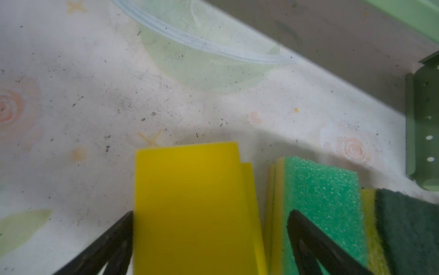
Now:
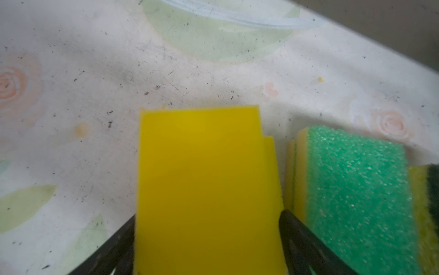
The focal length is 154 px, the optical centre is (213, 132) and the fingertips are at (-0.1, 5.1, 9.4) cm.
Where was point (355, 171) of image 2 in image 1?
[321, 195]
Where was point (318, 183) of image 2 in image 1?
[292, 206]
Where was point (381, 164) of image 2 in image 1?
[340, 189]
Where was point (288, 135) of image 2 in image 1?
[269, 159]
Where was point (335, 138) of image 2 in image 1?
[306, 167]
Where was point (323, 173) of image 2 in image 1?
[295, 197]
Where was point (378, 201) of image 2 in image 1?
[338, 220]
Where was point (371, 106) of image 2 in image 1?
[337, 134]
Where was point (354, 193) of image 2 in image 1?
[320, 213]
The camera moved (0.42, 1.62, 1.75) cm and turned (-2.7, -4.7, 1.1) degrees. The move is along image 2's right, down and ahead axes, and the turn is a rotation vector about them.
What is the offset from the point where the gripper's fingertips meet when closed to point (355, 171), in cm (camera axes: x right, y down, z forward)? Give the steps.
Same point in image 1: (321, 195)
Lens distortion: small, but non-square pixels can throw off triangulation
Depth by eye ≈ 10.2 cm
Right of the camera ≈ 9.4 cm
Down from the camera ≈ 2.4 cm
Offset = (right, down, depth) - fingertips = (9.4, 2.4, 10.2) - (-0.1, 5.1, 9.4) = (9.5, -2.7, 0.8) cm
Between the fingers? no
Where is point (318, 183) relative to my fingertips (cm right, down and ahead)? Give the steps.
Same point in image 1: (292, 206)
Lens distortion: small, but non-square pixels can throw off triangulation
Depth by eye ≈ 9.9 cm
Right of the camera ≈ 6.8 cm
Down from the camera ≈ 3.1 cm
Offset = (right, down, depth) - fingertips = (6.8, 3.1, 9.9) - (-0.1, 5.1, 9.4) = (6.9, -2.0, 0.5) cm
Between the fingers? no
